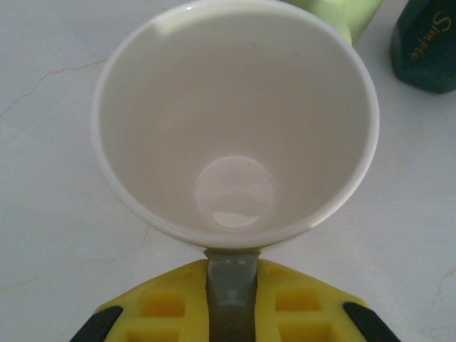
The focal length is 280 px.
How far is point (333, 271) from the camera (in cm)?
17.0
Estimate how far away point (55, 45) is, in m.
0.229
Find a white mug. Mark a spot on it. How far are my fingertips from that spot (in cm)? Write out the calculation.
Where the fingertips would meet: pixel (233, 274), depth: about 9.4 cm
White mug: pixel (235, 125), depth: about 13.3 cm
Forward = object depth - fingertip depth = 13.3 - 9.4 = 3.9 cm
Right of the fingertips: about 0.2 cm
Down from the fingertips: about -5.6 cm
Total distance = sqrt(forward^2 + right^2 + down^2) = sqrt(3.9^2 + 0.2^2 + (-5.6)^2) = 6.8 cm
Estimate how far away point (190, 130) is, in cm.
12.6
